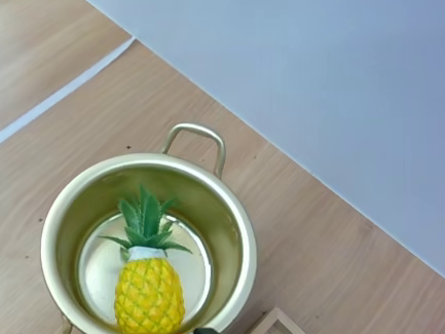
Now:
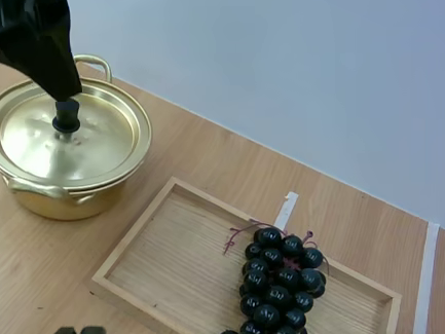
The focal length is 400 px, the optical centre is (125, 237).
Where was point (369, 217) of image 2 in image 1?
out of view
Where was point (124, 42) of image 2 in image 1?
[256, 80]
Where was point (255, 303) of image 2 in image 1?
out of view
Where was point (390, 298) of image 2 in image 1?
out of view
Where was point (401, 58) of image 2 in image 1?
out of view
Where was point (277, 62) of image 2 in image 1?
out of view
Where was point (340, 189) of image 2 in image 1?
out of view
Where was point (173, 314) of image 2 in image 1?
out of view
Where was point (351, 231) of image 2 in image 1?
out of view
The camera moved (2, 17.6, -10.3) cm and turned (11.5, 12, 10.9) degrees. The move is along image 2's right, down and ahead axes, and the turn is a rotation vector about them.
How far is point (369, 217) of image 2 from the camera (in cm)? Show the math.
Match in image 1: out of view, so can't triangulate
Depth ≈ 47.5 cm
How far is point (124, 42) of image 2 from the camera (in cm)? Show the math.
Match in image 1: (256, 80)
Lens distortion: small
Without the rotation = (256, 80) rotated by (-11.5, -12, -10.9) degrees = (142, 159)
Parallax in y = 159 - 42 = 117 px
Pixels from centre = 159 - 237 = -78 px
Depth = (focal length × move down - pixels from centre × move ahead) / parallax = (400 × 17.6 - (-78) × (-10.3)) / 117 = (7040 - 803.4) / 117 = 6236.6 / 117 = 53.3 cm
